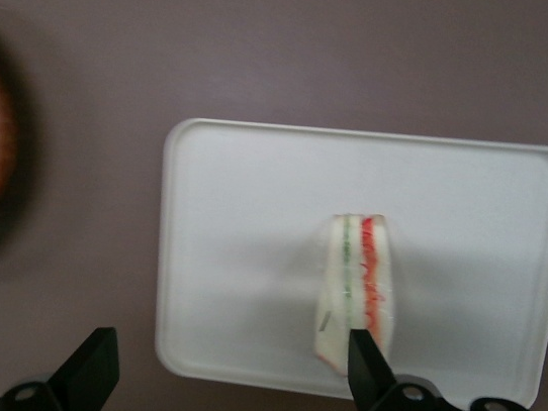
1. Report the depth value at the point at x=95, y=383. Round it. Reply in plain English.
About 13 centimeters.
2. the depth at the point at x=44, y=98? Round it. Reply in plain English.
It's about 39 centimeters away.
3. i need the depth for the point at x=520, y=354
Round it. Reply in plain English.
Roughly 38 centimeters.
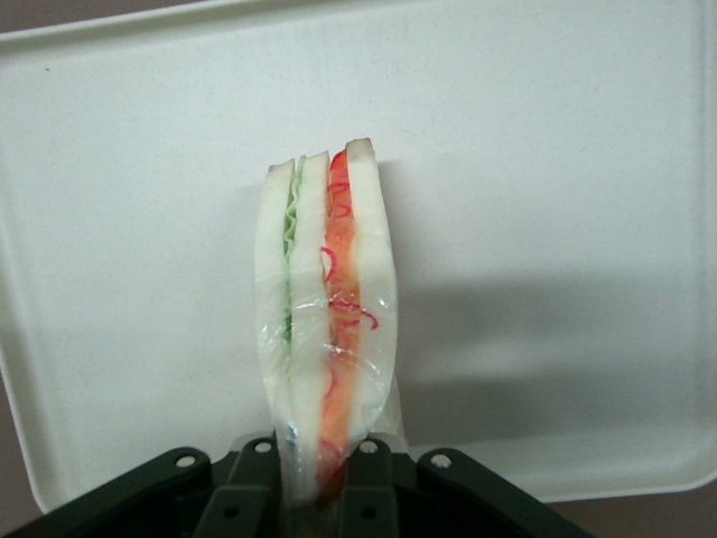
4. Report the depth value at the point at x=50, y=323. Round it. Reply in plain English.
About 24 centimeters.
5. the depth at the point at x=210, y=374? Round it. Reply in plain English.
It's about 24 centimeters away.
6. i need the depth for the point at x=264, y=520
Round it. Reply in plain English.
Roughly 9 centimeters.
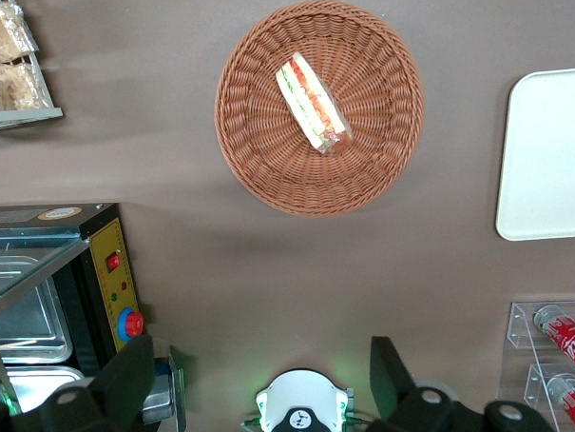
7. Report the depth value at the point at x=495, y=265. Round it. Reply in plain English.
About 64 centimeters.
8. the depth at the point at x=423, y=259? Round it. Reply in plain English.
It's about 64 centimeters away.
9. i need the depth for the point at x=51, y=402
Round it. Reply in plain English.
Roughly 10 centimeters.
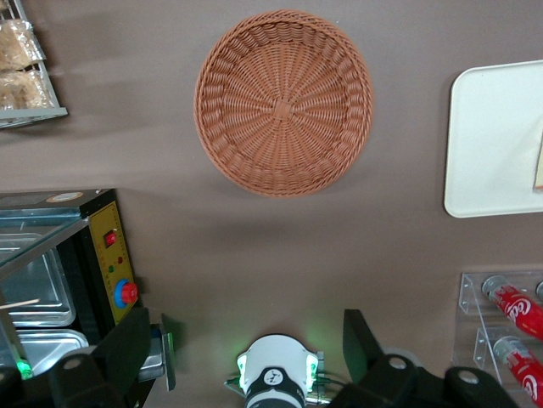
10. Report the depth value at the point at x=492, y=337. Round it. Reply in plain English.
About 69 centimeters.
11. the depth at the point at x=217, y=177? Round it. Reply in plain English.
It's about 64 centimeters away.
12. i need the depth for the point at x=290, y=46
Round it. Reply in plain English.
Roughly 54 centimeters.
